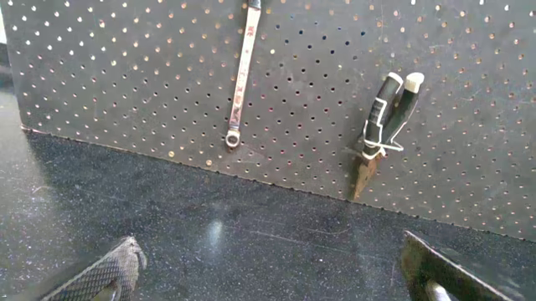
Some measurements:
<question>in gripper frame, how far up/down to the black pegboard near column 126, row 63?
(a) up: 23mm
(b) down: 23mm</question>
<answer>a</answer>
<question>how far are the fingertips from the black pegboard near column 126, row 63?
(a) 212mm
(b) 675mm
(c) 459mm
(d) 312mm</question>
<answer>d</answer>
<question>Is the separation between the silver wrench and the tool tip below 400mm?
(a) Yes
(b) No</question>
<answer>a</answer>
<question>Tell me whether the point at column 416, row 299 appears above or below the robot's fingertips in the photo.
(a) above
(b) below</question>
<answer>b</answer>
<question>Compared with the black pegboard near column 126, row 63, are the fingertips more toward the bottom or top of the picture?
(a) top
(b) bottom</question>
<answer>b</answer>
